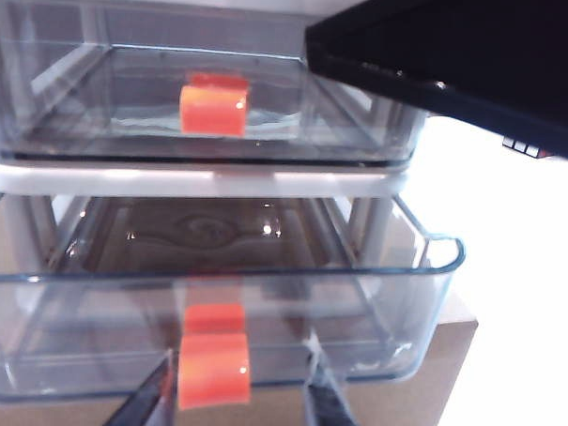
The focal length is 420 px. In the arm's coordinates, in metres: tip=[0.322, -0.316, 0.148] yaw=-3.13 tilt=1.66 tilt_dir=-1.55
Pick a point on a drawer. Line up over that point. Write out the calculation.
Drawer: at (191, 145)
Spot straight below the gripper: (241, 372)
Offset right in the picture: about -0.018 m
Offset up in the picture: about 0.032 m
Picture right, in the arm's axes = (cos(yaw), sin(yaw)) = (cos(-3.13), sin(-3.13)) = (-1.000, -0.012)
Picture up, in the arm's axes = (-sin(yaw), cos(yaw)) = (0.012, -1.000)
Move = offset right * picture right + offset up * picture up = -0.018 * (-1.000, -0.012) + 0.032 * (0.012, -1.000) = (0.018, -0.032) m
New position = tip + move = (0.322, -0.316) + (0.018, -0.032) = (0.340, -0.348) m
Distance to move = sqrt(0.018^2 + (-0.032)^2) = 0.037 m
Lined up before the move (within 0.02 m)? 0.037 >= 0.02, so no
